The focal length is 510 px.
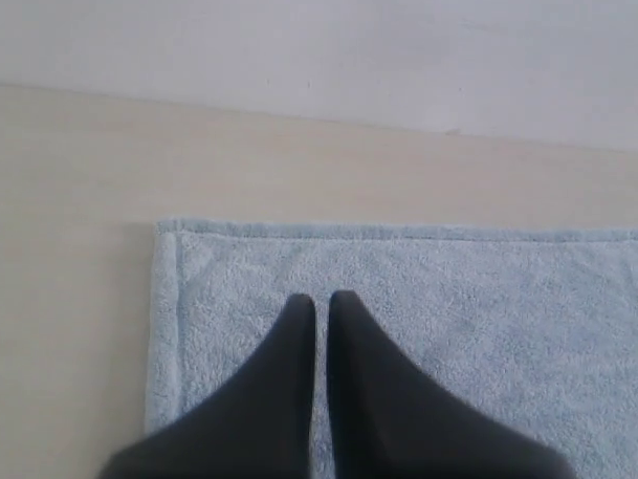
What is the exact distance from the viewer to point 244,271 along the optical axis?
0.403 meters

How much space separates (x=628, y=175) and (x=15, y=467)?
76.1 centimetres

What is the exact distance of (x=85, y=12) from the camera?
1.848ft

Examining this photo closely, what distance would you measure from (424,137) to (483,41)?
139mm

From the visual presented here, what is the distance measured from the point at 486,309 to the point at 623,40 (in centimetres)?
48.4

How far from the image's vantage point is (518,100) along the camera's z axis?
2.327 feet

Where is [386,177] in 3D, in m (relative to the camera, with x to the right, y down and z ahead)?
(0.076, -0.070, 0.583)

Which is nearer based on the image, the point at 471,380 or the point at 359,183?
the point at 471,380

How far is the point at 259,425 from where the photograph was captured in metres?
0.065

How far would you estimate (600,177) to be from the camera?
2.272 ft

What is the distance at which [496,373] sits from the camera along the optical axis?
1.216ft

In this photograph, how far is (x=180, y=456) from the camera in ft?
0.186

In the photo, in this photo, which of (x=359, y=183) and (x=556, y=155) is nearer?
(x=359, y=183)

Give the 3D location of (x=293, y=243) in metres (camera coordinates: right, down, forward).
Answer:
(-0.022, 0.004, 0.446)

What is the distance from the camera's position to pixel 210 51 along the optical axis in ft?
1.999

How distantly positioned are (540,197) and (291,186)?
302 mm

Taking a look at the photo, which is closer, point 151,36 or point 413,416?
point 413,416

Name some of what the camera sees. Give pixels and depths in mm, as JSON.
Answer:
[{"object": "towel", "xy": [491, 302], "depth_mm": 432}]
